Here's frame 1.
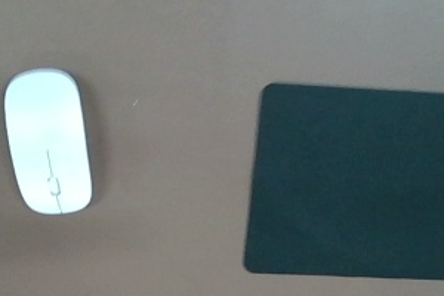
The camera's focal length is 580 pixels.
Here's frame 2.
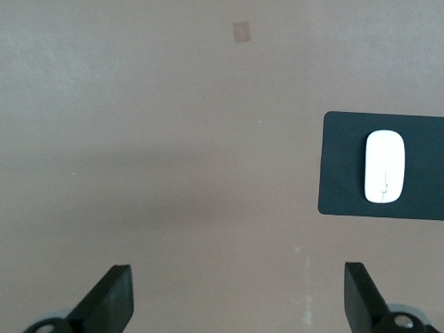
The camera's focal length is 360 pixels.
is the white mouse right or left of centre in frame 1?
left

